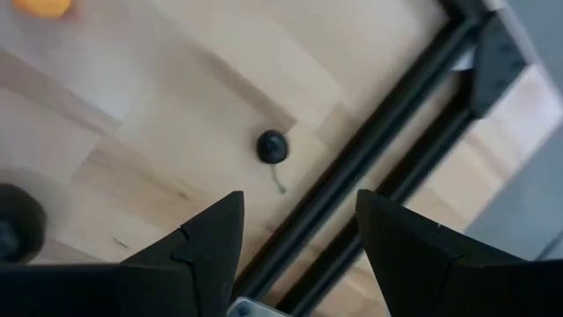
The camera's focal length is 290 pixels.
Does the small dark round fruit near (273,146) measure less than 0.01 m from side to side?
A: No B: Yes
A
Compute the depth of the small dark round fruit near (273,146) in camera coordinates.
A: 0.401 m B: 0.208 m
B
